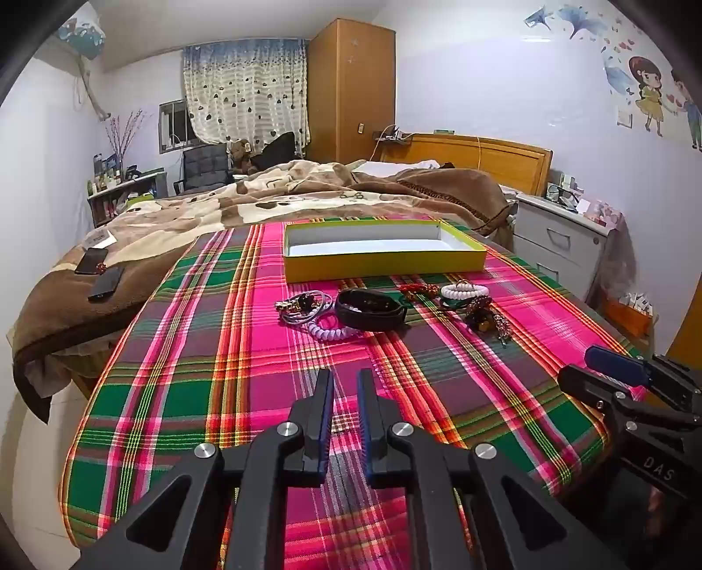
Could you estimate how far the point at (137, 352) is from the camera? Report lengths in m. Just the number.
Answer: 0.198
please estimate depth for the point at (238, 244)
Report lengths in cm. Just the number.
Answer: 44.4
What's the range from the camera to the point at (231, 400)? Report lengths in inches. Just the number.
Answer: 6.7
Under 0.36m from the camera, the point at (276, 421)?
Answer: yes
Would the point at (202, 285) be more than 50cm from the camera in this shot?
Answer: no
